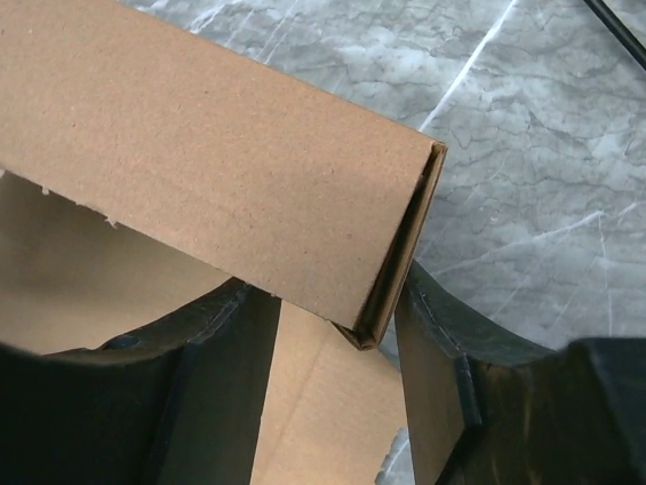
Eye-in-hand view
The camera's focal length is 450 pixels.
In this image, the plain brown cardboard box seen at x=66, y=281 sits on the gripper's left.
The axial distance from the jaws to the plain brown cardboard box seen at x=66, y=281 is 0.023 metres.
